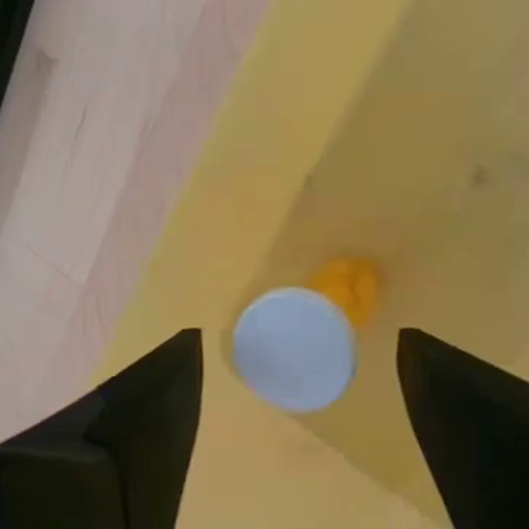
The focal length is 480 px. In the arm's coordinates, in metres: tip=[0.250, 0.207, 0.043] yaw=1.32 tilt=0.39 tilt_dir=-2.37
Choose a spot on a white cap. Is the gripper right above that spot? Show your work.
White cap: pixel (293, 332)
Spot straight below the gripper: (303, 351)
Error right in the picture ≈ 0.000 m
Error up in the picture ≈ 0.007 m
Picture right, in the arm's axes = (cos(yaw), sin(yaw)) = (cos(1.32), sin(1.32)) = (0.248, 0.969)
Picture up, in the arm's axes = (-sin(yaw), cos(yaw)) = (-0.969, 0.248)
Move = error right × picture right + error up × picture up = 0.000 × (0.248, 0.969) + 0.007 × (-0.969, 0.248) = (-0.007, 0.002) m
Goal = tip + move = (0.250, 0.207) + (-0.007, 0.002) = (0.243, 0.209) m
Distance to move = √((-0.007)² + 0.002²) = 0.007 m
Lined up (within 0.02 m)? 0.007 < 0.02, so yes
